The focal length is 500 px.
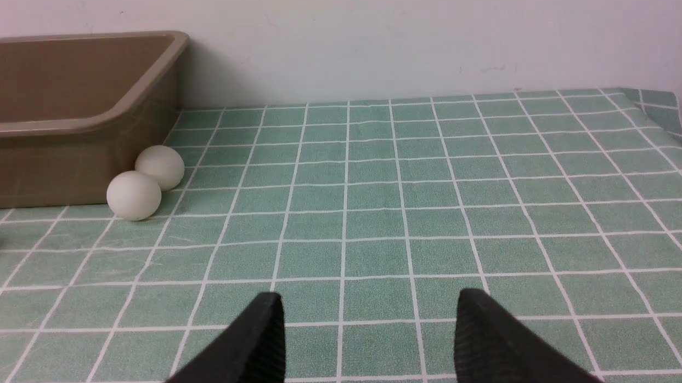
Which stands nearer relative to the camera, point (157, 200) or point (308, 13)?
point (157, 200)

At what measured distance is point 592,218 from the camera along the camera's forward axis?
39.1 centimetres

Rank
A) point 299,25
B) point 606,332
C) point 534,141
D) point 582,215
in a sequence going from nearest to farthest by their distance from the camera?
1. point 606,332
2. point 582,215
3. point 534,141
4. point 299,25

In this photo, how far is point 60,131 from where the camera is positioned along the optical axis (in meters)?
0.36

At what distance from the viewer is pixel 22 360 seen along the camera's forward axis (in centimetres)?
30.7

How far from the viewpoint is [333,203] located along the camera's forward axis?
42.7 cm

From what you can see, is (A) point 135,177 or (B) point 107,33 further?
(B) point 107,33

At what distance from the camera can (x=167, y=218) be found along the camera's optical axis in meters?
0.42

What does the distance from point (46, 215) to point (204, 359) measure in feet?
1.36

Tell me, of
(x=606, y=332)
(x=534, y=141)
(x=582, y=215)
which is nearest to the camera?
(x=606, y=332)

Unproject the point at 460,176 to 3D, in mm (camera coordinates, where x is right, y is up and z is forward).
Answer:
(108, 13, 450)

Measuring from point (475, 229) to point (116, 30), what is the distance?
44.1 cm

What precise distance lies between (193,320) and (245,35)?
347 millimetres

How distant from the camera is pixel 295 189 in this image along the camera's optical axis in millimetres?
448

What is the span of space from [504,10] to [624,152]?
0.20 meters

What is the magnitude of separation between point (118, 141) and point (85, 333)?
0.16 m

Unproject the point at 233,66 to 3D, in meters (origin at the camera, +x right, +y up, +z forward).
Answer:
(-0.123, 0.144, 0.579)

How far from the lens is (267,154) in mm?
503

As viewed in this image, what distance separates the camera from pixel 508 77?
58.7 centimetres

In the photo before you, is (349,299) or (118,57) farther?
(118,57)

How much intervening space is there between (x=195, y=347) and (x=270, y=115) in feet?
1.06

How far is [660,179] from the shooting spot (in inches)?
16.94

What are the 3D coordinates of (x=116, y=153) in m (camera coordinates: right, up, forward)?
(-0.183, 0.031, 0.413)
